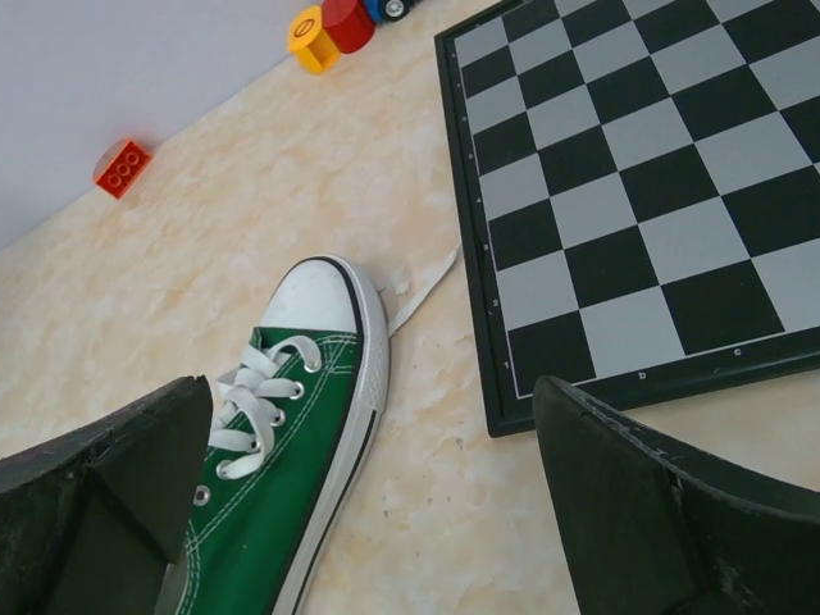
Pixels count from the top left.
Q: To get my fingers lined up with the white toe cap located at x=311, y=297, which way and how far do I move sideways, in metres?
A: Left: 0.036 m
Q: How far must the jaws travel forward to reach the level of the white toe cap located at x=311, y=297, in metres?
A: Roughly 0.133 m
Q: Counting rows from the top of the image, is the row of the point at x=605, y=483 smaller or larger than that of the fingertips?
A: Larger
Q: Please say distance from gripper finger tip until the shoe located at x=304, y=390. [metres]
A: Roughly 0.154 m
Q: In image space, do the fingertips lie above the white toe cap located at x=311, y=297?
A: No
